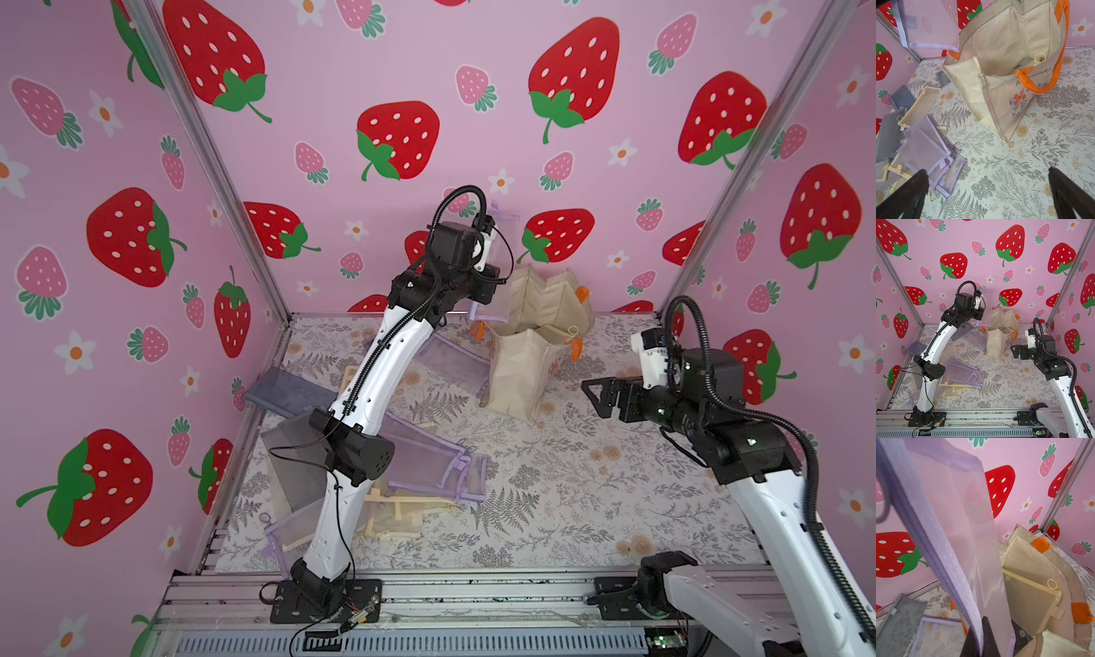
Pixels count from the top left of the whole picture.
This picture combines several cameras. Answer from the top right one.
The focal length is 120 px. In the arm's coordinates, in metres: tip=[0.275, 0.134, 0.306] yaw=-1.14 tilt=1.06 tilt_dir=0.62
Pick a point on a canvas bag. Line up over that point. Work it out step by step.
Canvas bag: pixel (1003, 37)
Spot straight below the gripper: (1022, 188)
Gap right in the image ≈ 0.007 m (measured parallel to the ground, though from here the point appears left of the landing spot)
Gap up in the image ≈ 0.402 m
Image right, in the arm's axes = (cos(yaw), sin(yaw)) = (cos(-1.14), sin(-1.14)) = (0.418, -0.909)
Image up, in the arm's axes = (-sin(yaw), cos(yaw)) = (0.909, 0.418)
Move = gap right × image right + gap up × image up = 0.007 × (0.418, -0.909) + 0.402 × (0.909, 0.418) = (0.368, 0.162) m
Target = tip + move = (0.275, 0.134) + (0.368, 0.162) = (0.643, 0.296) m
Distance to move = √(0.368² + 0.162²) = 0.402 m
Lined up before the move (within 0.02 m)? 0.402 ≥ 0.02, so no
